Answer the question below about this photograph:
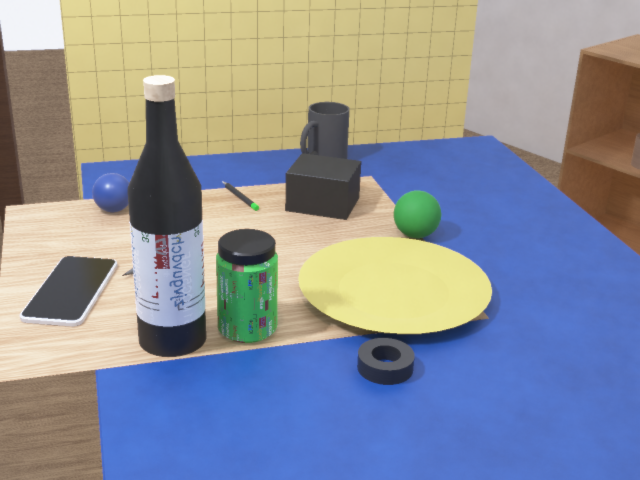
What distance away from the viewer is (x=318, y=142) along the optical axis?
1443mm

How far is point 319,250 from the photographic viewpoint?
1.17 metres

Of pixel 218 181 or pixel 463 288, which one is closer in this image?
pixel 463 288

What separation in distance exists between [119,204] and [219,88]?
1.394 feet

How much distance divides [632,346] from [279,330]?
1.335 ft

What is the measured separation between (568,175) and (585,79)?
0.29m

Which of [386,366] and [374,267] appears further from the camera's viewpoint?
[374,267]

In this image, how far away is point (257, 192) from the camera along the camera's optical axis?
4.477ft

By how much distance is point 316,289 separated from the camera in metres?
1.08

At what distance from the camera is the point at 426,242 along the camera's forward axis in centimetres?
119.6

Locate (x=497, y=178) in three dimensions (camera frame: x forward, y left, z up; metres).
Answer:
(1.446, -0.291, 0.101)

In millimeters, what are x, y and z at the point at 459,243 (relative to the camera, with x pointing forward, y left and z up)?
(1233, -195, -5)

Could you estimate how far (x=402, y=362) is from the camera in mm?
940

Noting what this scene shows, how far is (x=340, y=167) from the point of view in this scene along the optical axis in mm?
1302

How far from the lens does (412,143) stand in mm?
1576

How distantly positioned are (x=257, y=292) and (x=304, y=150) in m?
0.51

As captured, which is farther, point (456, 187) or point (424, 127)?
point (424, 127)
